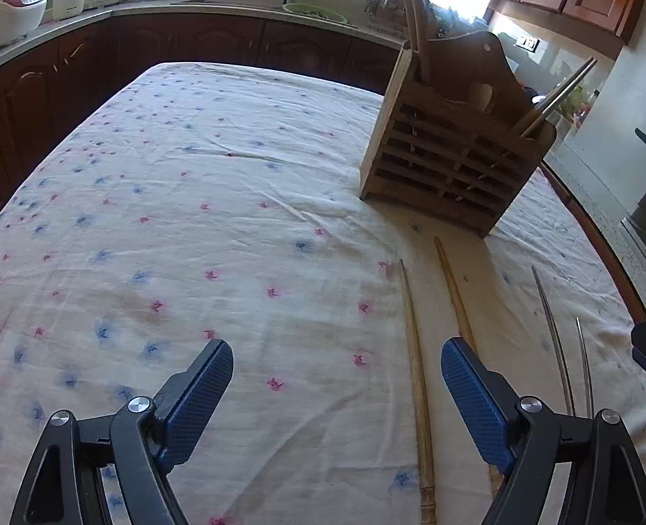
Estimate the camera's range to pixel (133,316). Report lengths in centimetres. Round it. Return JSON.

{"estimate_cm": 15}

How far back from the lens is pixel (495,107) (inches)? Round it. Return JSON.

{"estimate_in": 9}

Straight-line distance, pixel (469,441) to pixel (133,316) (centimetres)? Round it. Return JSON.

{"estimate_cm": 21}

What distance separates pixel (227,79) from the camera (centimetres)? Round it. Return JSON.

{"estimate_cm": 40}

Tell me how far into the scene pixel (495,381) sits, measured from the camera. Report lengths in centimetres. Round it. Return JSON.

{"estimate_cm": 8}

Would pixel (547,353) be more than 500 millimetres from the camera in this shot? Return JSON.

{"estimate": false}

